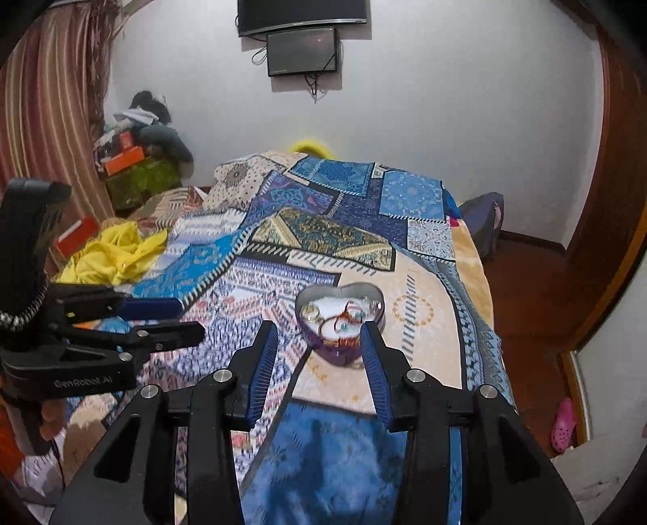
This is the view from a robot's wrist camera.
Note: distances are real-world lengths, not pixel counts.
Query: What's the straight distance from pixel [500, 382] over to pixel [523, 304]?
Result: around 1232 millimetres
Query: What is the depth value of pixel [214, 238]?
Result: around 577 millimetres
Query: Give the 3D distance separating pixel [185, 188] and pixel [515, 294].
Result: around 1829 millimetres
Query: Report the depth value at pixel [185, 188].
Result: around 1056 millimetres
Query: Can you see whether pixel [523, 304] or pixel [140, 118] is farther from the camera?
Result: pixel [140, 118]
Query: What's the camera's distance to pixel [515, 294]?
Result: around 1063 millimetres
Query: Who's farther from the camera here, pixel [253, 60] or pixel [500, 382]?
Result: pixel [253, 60]
